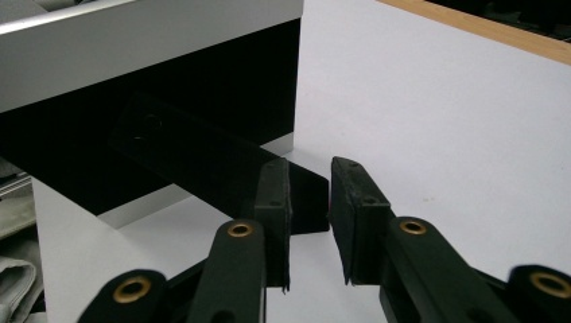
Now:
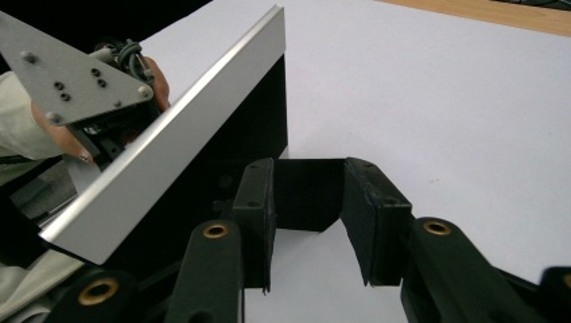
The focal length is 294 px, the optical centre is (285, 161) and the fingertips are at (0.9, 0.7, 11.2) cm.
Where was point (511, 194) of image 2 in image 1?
[512, 225]
